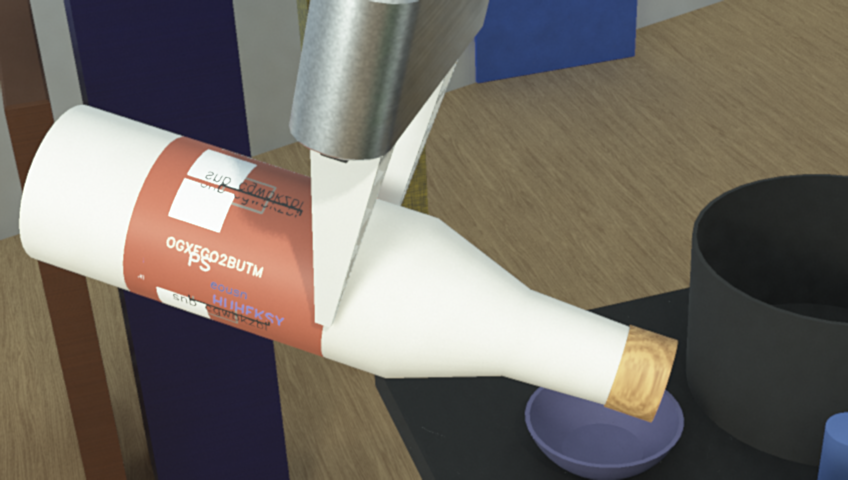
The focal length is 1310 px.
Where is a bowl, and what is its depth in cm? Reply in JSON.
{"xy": [601, 434], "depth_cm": 89.4}
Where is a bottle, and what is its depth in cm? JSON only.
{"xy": [262, 267], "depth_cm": 44.5}
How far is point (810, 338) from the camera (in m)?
0.815
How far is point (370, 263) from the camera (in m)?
0.441
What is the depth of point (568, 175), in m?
3.233
